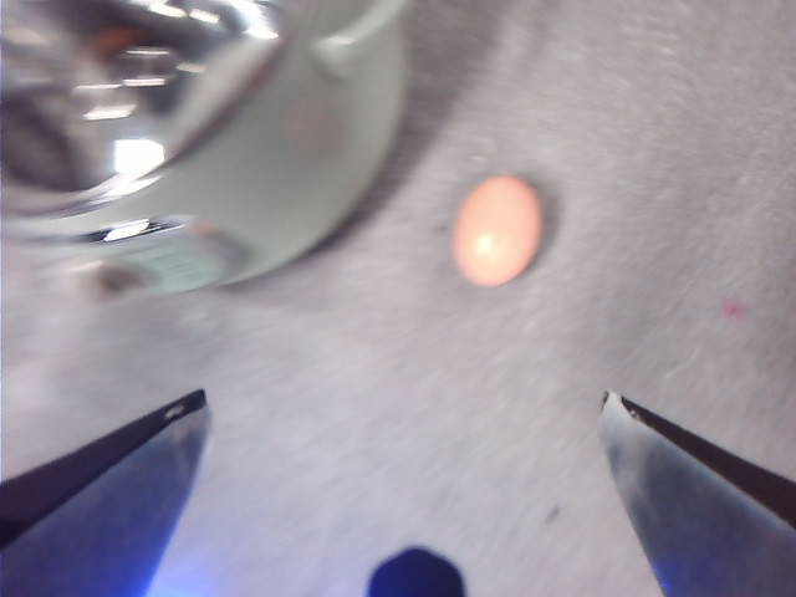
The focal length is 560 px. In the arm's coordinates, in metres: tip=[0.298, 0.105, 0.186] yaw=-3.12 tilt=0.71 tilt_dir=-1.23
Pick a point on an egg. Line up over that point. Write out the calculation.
Egg: at (499, 223)
Going straight down, the gripper lands at: (491, 441)
Error right in the image ~ 0.011 m
Error up in the image ~ 0.107 m
Image right, in the arm's axes = (cos(yaw), sin(yaw)) = (cos(-3.12), sin(-3.12)) = (-1.000, -0.022)
Image up, in the arm's axes = (-sin(yaw), cos(yaw)) = (0.022, -1.000)
Move = error right * image right + error up * image up = 0.011 * (-1.000, -0.022) + 0.107 * (0.022, -1.000) = (-0.009, -0.107) m
Target = tip + move = (0.298, 0.105) + (-0.009, -0.107) = (0.289, -0.002) m
Distance to move = sqrt((-0.009)**2 + (-0.107)**2) = 0.107 m
Lined up to begin with (within 0.02 m)? 0.107 >= 0.02, so no
